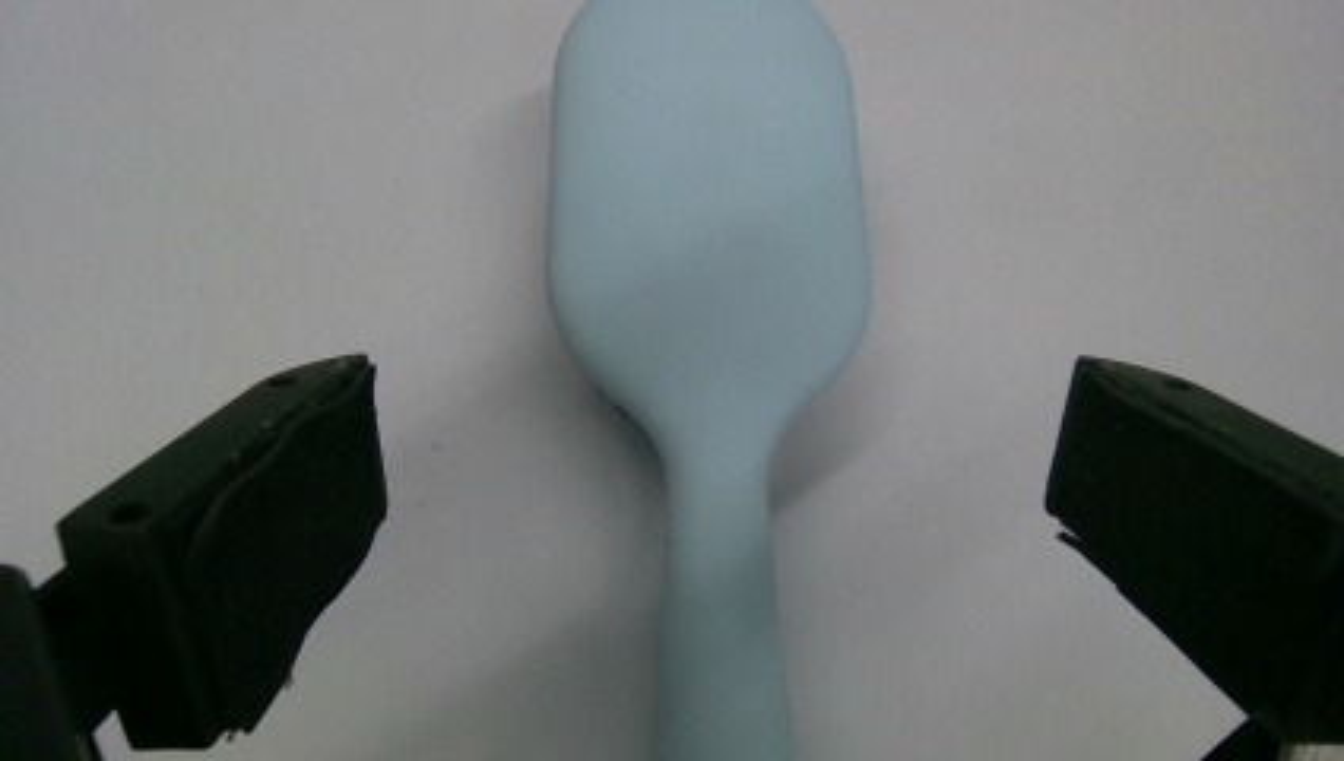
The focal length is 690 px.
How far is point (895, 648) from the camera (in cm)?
15.5
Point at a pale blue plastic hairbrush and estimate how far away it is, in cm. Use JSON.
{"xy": [708, 277], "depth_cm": 14.3}
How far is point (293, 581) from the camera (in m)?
0.071
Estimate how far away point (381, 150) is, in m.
0.193
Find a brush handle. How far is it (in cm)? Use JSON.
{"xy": [724, 689], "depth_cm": 12.2}
